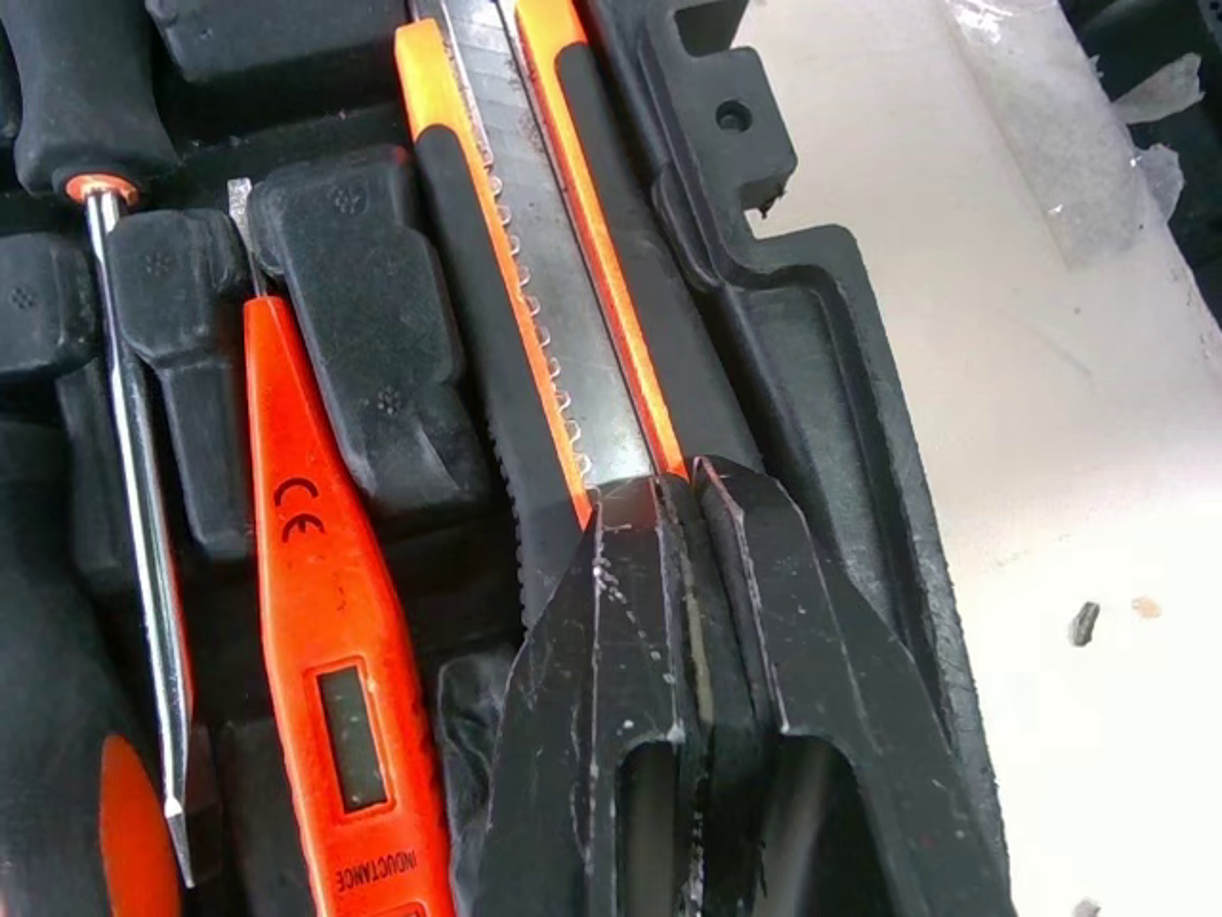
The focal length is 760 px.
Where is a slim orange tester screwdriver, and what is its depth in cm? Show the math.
Pixel: (323, 650)
Edge pixels: (261, 626), (396, 599)
Apparent size = sqrt((396 - 261)^2 + (626 - 599)^2) = 138 px
Physical size: about 1.6 cm
Distance = focal length * physical size / apparent size = 760 * 1.6 / 138 = 8.8 cm
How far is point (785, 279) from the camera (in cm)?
9.6
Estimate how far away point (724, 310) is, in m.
0.100
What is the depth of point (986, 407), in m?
0.122
